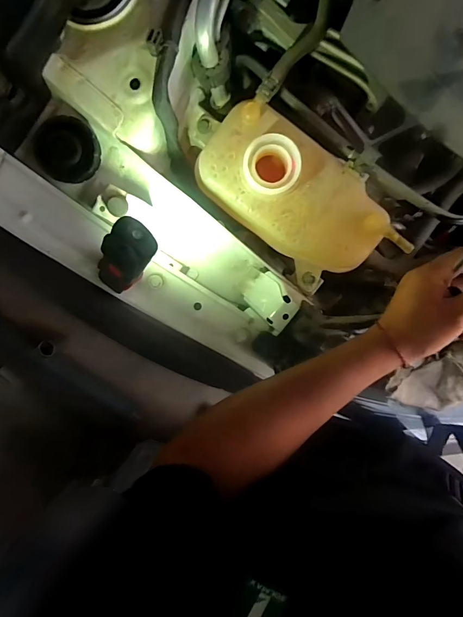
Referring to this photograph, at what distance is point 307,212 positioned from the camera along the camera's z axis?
0.418 metres

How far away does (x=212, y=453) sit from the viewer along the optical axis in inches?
13.43

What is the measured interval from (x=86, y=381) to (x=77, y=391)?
0.046 meters

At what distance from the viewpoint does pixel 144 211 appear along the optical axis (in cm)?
42.4

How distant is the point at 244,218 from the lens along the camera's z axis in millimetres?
439

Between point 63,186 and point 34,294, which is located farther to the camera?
point 34,294

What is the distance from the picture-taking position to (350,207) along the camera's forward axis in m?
0.420

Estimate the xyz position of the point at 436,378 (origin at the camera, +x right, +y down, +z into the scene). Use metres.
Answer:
(0.262, 0.090, 0.472)

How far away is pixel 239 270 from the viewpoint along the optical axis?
1.583ft

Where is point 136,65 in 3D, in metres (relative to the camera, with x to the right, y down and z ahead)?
(-0.097, -0.248, 0.378)

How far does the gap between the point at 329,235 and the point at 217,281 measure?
15.3 cm

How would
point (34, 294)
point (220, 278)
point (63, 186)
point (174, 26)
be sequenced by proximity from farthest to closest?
point (34, 294)
point (220, 278)
point (63, 186)
point (174, 26)

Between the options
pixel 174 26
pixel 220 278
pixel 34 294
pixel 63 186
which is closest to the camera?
pixel 174 26

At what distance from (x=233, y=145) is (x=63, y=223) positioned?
213 millimetres

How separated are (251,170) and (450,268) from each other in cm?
22.4

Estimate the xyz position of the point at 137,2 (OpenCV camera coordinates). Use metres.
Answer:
(-0.094, -0.306, 0.371)

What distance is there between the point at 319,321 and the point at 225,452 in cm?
19.9

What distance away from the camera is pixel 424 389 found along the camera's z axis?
48.3 cm

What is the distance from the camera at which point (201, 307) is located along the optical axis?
452mm

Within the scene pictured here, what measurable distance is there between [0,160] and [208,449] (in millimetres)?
378

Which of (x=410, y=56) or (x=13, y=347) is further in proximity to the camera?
(x=13, y=347)

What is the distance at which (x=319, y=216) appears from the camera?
42.1 cm

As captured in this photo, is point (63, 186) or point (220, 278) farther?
point (220, 278)
